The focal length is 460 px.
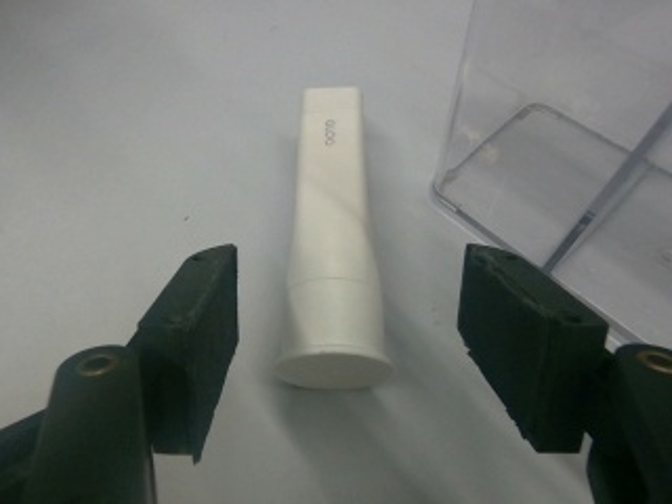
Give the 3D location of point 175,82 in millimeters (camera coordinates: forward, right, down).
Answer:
(177, -64, -67)

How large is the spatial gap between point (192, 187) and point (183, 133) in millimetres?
26

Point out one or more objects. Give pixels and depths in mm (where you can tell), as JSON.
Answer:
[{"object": "white tube", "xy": [334, 246], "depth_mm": 98}, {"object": "clear box", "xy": [603, 177]}]

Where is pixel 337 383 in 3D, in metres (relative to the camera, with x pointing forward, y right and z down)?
(0.109, 0.000, 0.031)

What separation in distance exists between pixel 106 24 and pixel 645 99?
220mm

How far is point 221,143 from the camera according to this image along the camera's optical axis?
159 millimetres

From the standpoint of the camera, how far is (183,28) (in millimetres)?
195

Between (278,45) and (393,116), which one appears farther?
(278,45)

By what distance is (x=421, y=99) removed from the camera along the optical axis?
0.167 metres

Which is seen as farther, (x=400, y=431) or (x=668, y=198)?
(x=668, y=198)

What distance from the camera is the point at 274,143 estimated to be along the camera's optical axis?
0.158 m

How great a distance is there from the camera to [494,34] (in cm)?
18.4

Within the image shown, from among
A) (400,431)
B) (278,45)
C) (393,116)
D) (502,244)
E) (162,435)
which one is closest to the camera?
(162,435)

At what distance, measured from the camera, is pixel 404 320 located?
124mm

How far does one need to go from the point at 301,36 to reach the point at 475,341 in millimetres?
152

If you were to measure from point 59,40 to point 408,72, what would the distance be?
153mm

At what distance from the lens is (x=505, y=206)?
0.462ft

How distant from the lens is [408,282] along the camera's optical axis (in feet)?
0.427
